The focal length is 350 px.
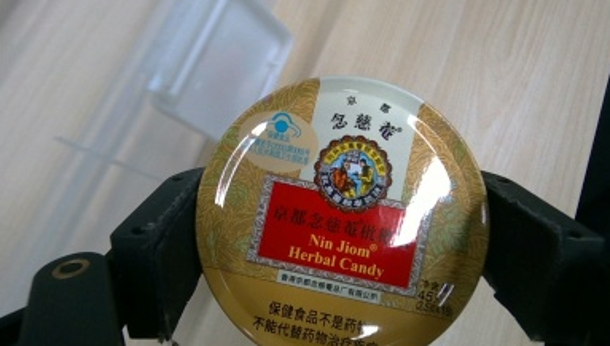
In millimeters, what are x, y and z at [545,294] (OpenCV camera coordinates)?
(48, 24, 69)

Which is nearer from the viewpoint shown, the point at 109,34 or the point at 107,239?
the point at 107,239

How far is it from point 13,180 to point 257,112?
227 millimetres

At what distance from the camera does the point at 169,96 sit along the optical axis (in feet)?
0.45

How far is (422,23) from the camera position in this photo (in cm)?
24.2

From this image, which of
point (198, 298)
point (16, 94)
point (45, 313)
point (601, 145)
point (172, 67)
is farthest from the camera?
point (601, 145)

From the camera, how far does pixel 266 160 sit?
0.262 ft

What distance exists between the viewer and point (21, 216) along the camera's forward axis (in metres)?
0.22

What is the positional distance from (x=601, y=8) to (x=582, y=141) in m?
0.10

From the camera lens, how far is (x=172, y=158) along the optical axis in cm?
22.4

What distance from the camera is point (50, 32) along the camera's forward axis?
24.1cm

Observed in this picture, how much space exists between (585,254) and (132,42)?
0.880 ft

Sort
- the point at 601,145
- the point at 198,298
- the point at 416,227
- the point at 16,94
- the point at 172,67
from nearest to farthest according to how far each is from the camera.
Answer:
1. the point at 416,227
2. the point at 172,67
3. the point at 198,298
4. the point at 16,94
5. the point at 601,145

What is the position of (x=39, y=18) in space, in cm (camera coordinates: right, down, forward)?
(-19.0, -11.0, 24.3)

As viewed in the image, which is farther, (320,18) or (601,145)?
(601,145)

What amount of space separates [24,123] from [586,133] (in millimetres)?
373

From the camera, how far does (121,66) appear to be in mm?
236

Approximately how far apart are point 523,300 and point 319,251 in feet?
0.15

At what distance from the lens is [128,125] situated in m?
0.23

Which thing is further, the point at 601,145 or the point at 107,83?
the point at 601,145

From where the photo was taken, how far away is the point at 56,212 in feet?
0.71

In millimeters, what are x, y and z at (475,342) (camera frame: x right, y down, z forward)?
(100, 99, 203)
